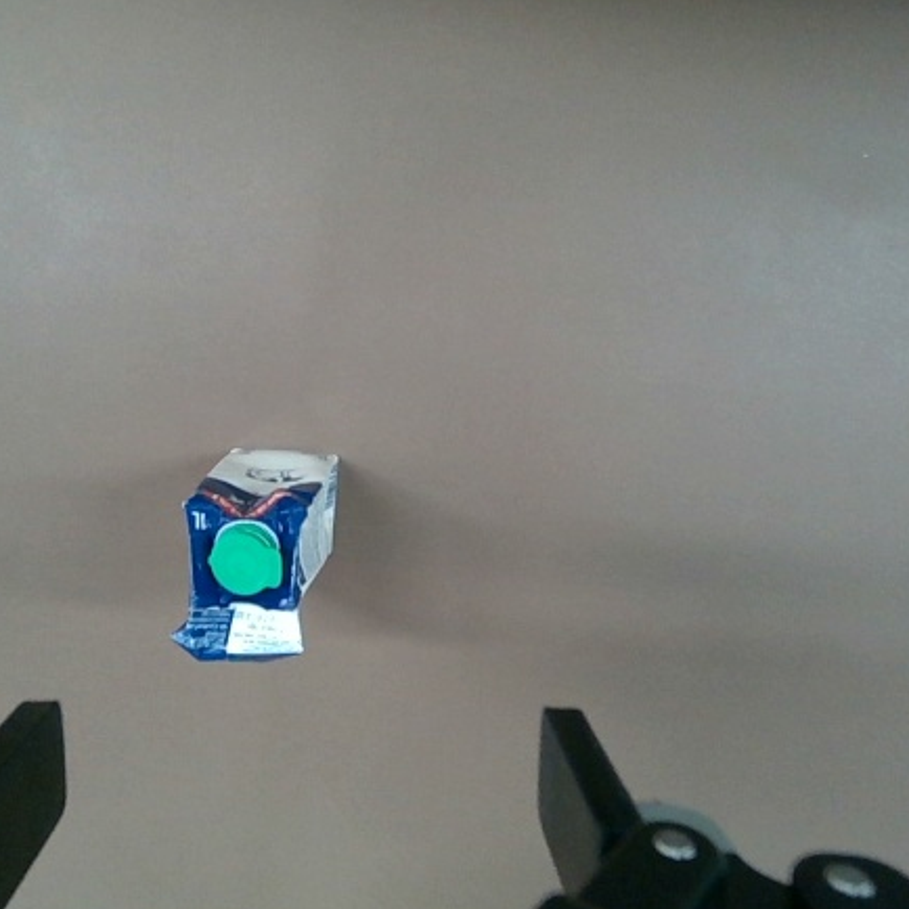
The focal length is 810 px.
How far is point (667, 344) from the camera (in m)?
0.554
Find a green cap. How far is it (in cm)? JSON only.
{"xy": [244, 560], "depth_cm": 40.6}
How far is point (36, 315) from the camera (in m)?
0.563
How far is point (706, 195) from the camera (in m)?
0.540
